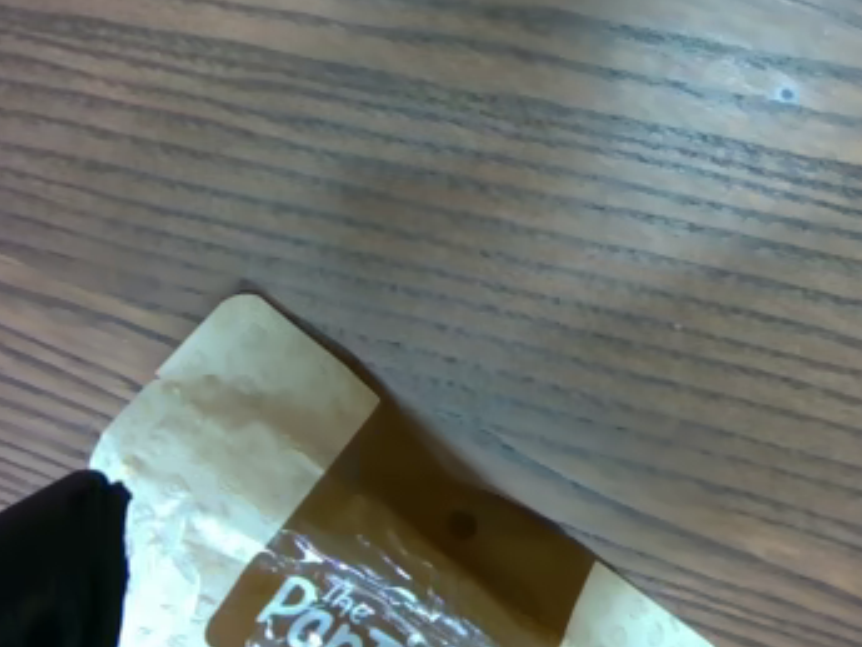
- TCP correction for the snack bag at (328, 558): 2.0 inches to the left, then 2.8 inches down
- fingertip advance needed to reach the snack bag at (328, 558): 2.4 inches
